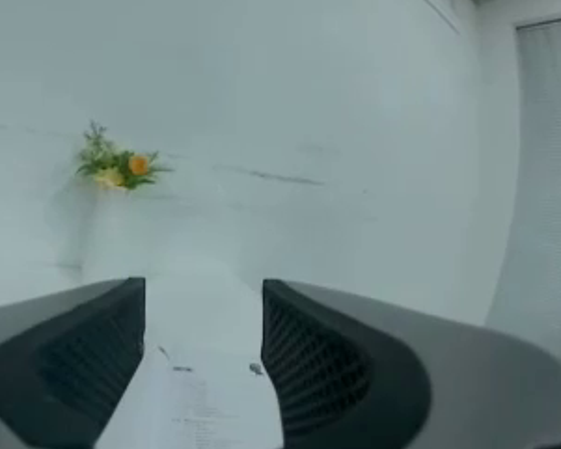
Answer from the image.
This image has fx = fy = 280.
What's the distance from my viewpoint to pixel (202,287), in cm? Tell me briefly.
Around 73.4 cm.
Estimate how far from the lens pixel (88,94) is. Use cm. Tell me briefly.
Around 49.0 cm.
What's the 3D distance pixel (440,17) to pixel (47,54), in cm? Tell me briefly.
Around 198.5 cm.
distance camera pixel (172,56)
Use cm. Tell me briefly.
I'd say 58.0 cm.
Checking: how far is pixel (177,142) from my camera right now, in cm? Tell me briefly.
I'd say 65.3 cm.
